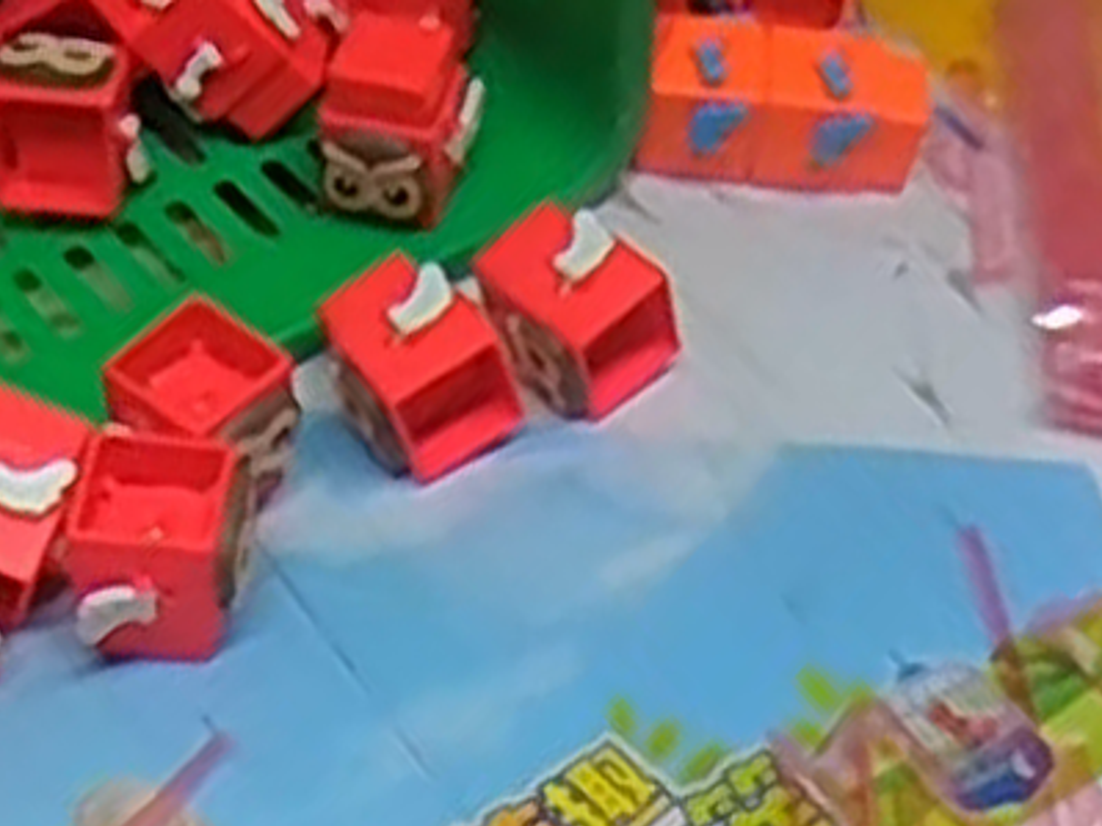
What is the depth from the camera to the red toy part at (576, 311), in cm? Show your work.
Edge pixels: (516, 223), (642, 392)
Real span across the view ≈ 5.4 cm
Span in the image = sqrt((642 - 516)^2 + (392 - 223)^2) = 211 px
Focal length ≈ 2100 px
Depth = focal length * real span / span in the image = 2100 * 5.4 / 211 = 53.7 cm
